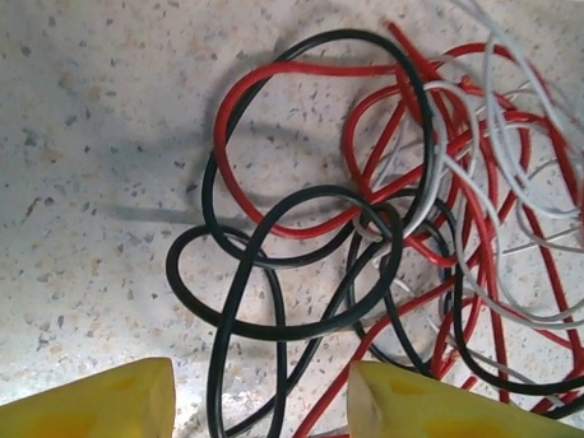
distance to the spot at (471, 205) minus distance to the spot at (477, 414):
11.2 centimetres
d(the spot at (124, 29), the spot at (471, 205)):
13.1 centimetres
the spot at (477, 312) to the spot at (291, 243) depth separation:
5.1 centimetres
the spot at (249, 209) z distance from camera:
14.6 centimetres
more distant of the spot at (124, 29) / the spot at (554, 229):
the spot at (554, 229)
